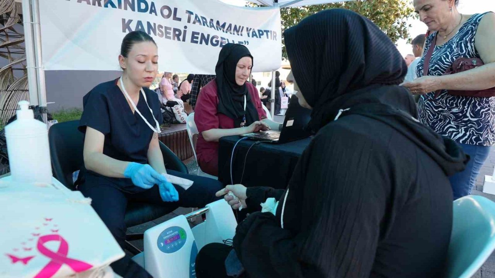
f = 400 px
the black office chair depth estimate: 174 centimetres
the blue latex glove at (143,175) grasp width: 9 centimetres
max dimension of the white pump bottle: 22 centimetres
